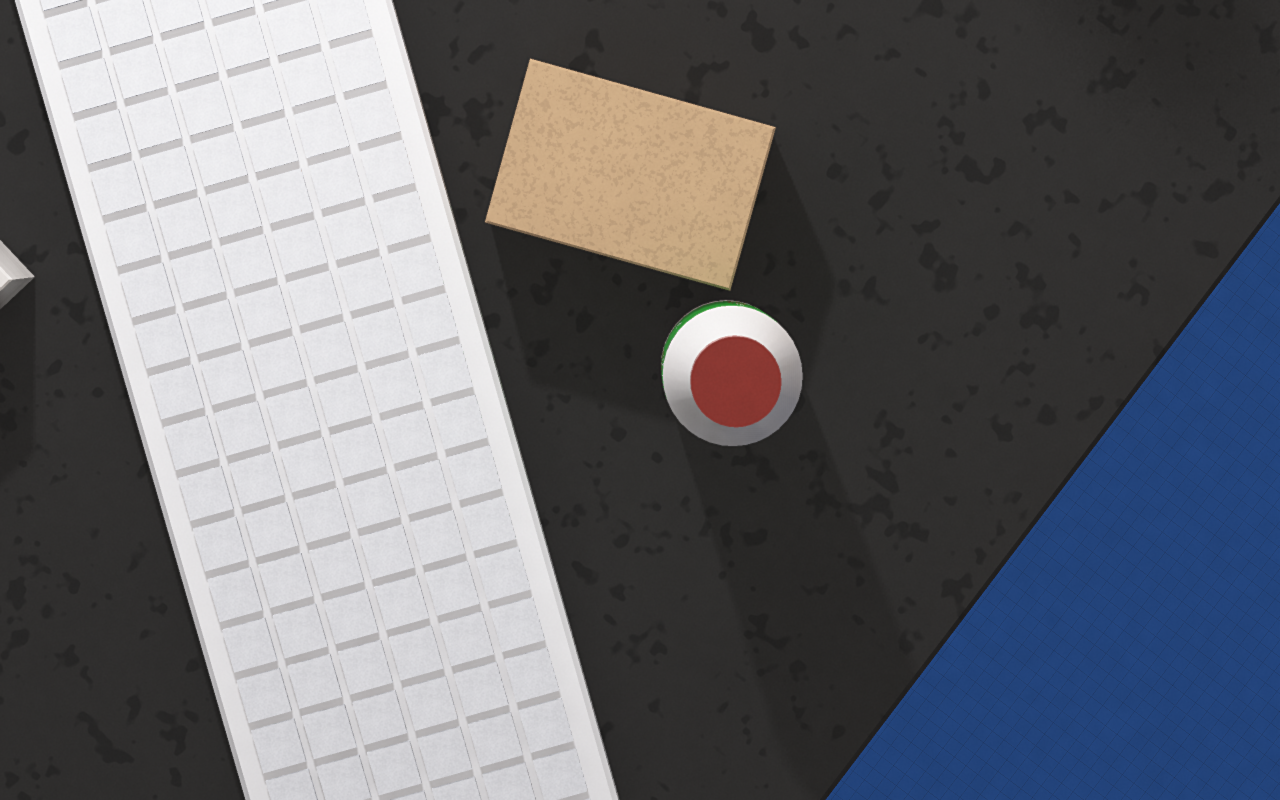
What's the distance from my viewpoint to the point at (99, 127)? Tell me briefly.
1.35 m.

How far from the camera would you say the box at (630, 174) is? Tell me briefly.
Approximately 1.32 m.

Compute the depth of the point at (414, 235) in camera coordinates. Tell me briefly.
I'd estimate 1.35 m.

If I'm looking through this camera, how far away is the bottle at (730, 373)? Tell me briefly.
1.24 m or so.

